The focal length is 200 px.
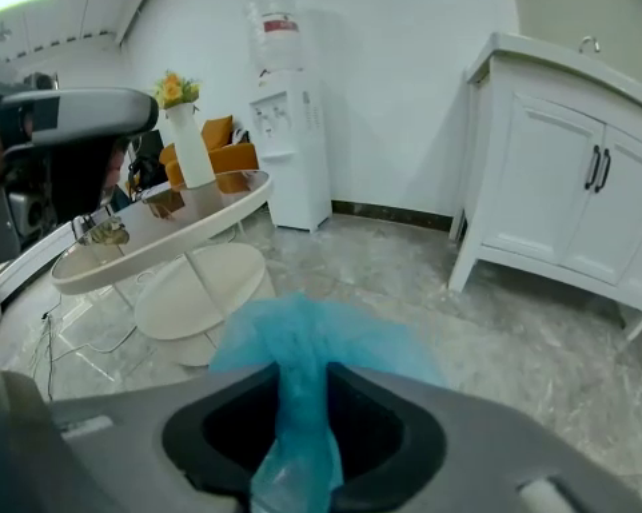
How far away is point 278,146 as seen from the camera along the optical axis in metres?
0.97

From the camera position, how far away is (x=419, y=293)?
0.71 meters

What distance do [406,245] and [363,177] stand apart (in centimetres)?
47.9

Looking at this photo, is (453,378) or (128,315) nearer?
(453,378)

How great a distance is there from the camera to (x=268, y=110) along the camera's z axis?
2.834 feet

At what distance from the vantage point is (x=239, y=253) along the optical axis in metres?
0.69

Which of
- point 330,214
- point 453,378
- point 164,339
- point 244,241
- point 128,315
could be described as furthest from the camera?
point 330,214

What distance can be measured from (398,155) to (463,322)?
85.3 cm

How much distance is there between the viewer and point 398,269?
84.3cm

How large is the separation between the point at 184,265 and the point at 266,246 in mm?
507

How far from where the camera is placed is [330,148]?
1154 millimetres

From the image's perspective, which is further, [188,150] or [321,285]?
[321,285]

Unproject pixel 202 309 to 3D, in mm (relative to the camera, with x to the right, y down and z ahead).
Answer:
(-315, 140, 476)

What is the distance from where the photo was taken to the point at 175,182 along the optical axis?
1.01 m

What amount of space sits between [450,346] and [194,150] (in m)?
0.93

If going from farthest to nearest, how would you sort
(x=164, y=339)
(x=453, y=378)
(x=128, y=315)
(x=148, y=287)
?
(x=128, y=315) → (x=148, y=287) → (x=453, y=378) → (x=164, y=339)

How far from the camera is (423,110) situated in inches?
31.28

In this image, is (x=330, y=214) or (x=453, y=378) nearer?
(x=453, y=378)

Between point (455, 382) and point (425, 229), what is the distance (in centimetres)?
86.3

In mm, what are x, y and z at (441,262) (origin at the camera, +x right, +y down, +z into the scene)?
(544, 25, 848)

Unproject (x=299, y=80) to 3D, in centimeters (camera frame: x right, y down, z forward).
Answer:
(-9.0, -84.8, 79.6)

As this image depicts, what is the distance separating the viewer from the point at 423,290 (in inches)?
28.47

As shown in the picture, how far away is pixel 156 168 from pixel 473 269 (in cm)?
261.9
